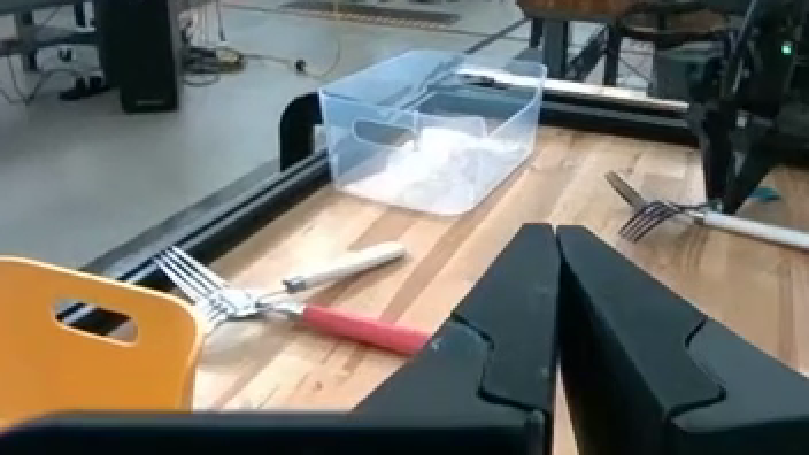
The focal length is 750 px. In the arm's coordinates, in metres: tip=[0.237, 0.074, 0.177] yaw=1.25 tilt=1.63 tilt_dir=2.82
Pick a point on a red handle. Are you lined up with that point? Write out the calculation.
Red handle: at (341, 322)
Going straight down, the gripper lands: below the image
Error right in the image: about -0.089 m
Error up in the image: about 0.269 m
Image right, in the arm's axes = (cos(yaw), sin(yaw)) = (cos(1.25), sin(1.25)) = (0.315, 0.949)
Image up, in the arm's axes = (-sin(yaw), cos(yaw)) = (-0.949, 0.315)
Move = error right * image right + error up * image up = -0.089 * (0.315, 0.949) + 0.269 * (-0.949, 0.315) = (-0.283, 0.000) m
Target = tip + move = (0.237, 0.074) + (-0.283, 0.000) = (-0.046, 0.074) m
Distance to move = sqrt((-0.283)^2 + 0.000^2) = 0.283 m
Lined up (within 0.02 m)? 0.283 >= 0.02, so no
